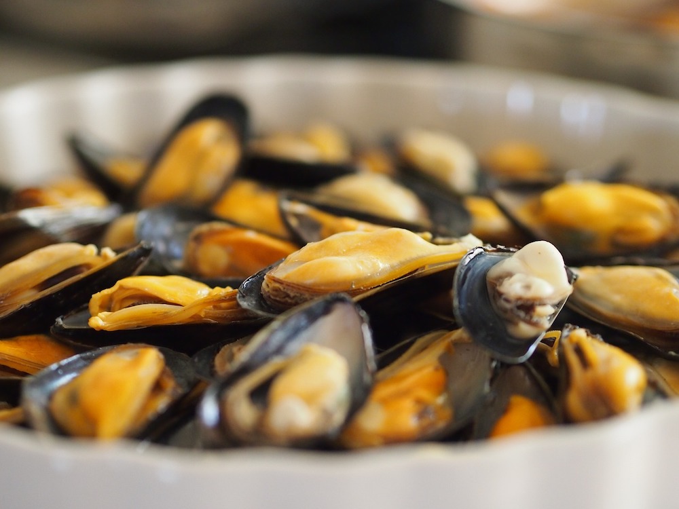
distance camera to the black mussel shell seen at (368,298): 23.5 cm
closer one (the surface at (335,410), the surface at (119,300)): the surface at (335,410)
farthest of the surface at (331,366) and the surface at (627,273): the surface at (627,273)
spatial distance the black mussel shell seen at (368,298) to the surface at (335,410): 3.5 cm
sensor-to-open mussel shell seen at (152,334) distance: 24.3 cm
range the open mussel shell seen at (152,334) to the surface at (119,300): 1.3 cm
